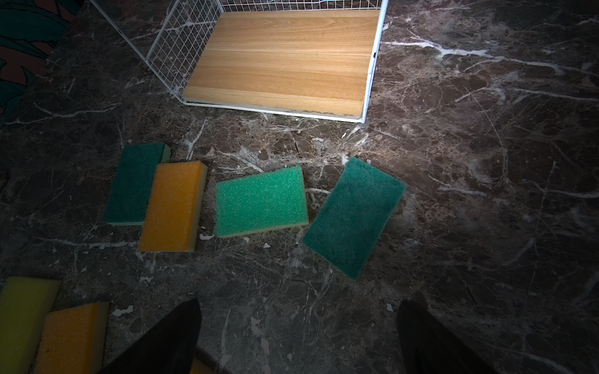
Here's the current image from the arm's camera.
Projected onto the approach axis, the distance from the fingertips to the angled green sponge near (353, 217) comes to 13.6 cm.
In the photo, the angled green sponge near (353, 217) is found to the right of the gripper.
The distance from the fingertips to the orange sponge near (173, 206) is 25.3 cm.
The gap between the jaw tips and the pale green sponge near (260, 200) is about 17.8 cm.
